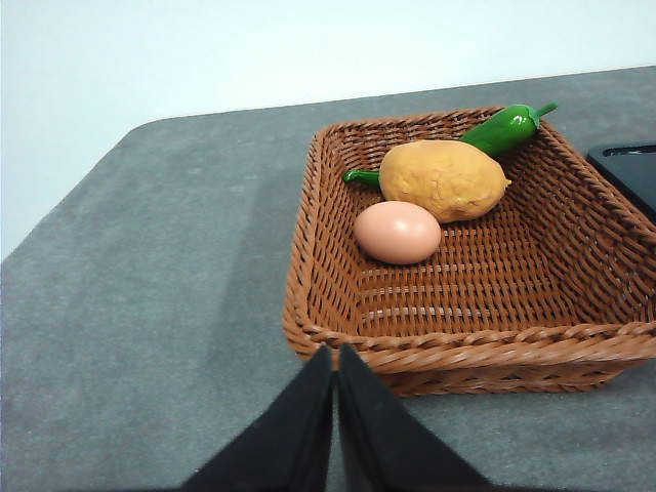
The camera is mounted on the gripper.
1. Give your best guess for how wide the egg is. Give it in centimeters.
I'd say 5.9 cm.
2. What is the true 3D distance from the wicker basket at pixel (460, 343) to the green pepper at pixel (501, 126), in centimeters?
About 23.9 cm, straight-line.
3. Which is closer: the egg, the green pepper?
That would be the egg.
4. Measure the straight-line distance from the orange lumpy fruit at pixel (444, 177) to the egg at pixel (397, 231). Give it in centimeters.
Straight line: 5.8 cm.
